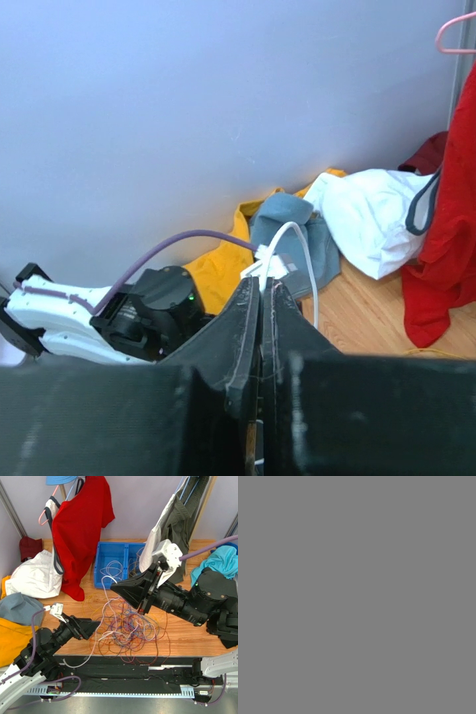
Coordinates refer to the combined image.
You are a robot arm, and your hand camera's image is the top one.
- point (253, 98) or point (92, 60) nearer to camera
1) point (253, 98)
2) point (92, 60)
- 2
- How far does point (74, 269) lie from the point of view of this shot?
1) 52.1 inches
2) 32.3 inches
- 2
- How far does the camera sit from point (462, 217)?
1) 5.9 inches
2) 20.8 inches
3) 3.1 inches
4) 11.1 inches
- 2
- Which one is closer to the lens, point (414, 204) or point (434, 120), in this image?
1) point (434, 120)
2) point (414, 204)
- 2
